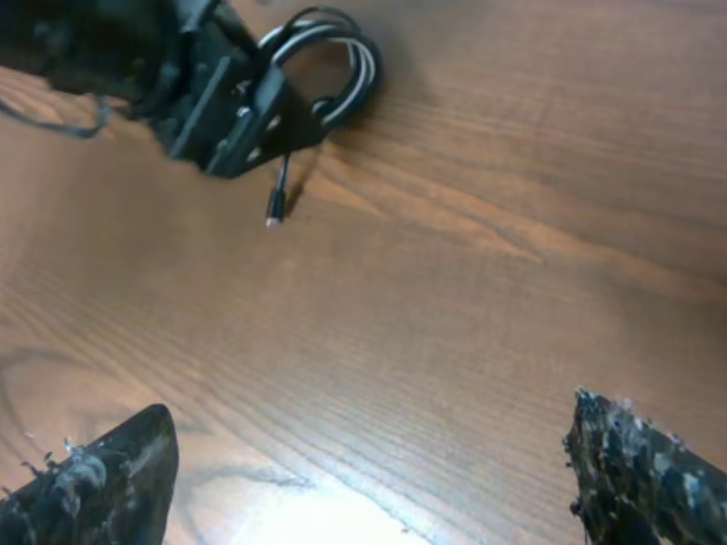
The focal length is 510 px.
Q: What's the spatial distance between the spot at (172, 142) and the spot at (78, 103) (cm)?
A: Around 29.7 centimetres.
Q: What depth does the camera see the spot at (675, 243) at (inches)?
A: Around 11.4 inches.
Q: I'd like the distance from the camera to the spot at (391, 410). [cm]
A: Around 31.1 centimetres.
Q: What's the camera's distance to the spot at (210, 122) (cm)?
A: Around 25.2 centimetres.
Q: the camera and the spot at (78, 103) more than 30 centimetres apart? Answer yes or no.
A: Yes.
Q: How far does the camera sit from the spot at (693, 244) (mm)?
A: Around 286 millimetres.
